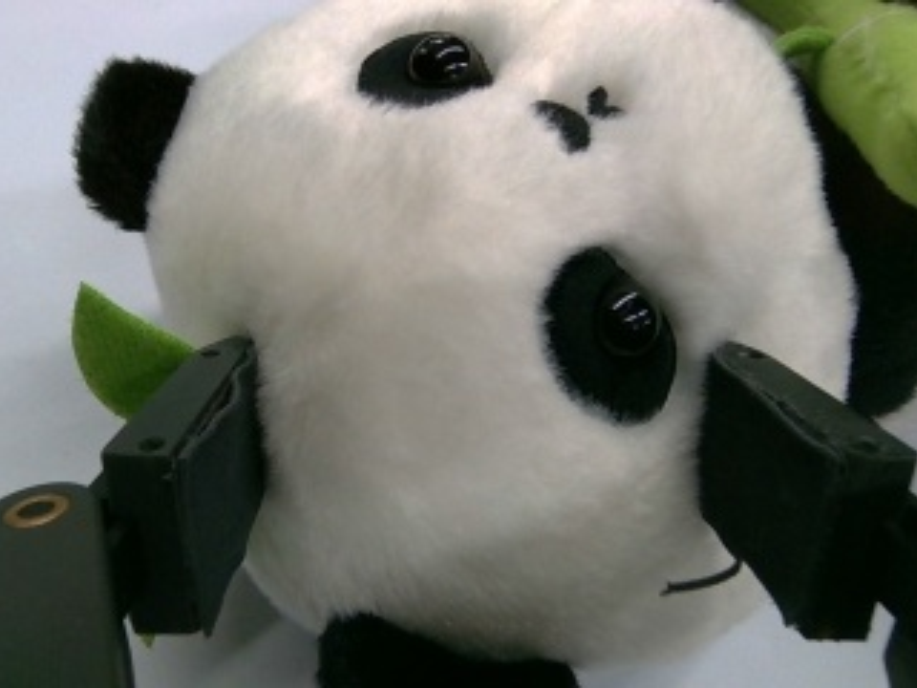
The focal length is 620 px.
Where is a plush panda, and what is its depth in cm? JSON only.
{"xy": [488, 196], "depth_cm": 7.7}
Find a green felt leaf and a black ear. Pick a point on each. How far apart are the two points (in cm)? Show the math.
Green felt leaf: pixel (130, 354), depth ≈ 9.7 cm
Black ear: pixel (138, 96), depth ≈ 9.4 cm
Offset in the image plane ≈ 3.9 cm
Depth offset = 9.7 - 9.4 = 0.3 cm
Straight-line distance = √(offset in the image plane² + depth offset²) = √(3.9² + 0.3²) = 3.9 cm
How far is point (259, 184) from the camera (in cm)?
8.4
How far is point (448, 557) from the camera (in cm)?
8.0
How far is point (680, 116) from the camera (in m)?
0.08
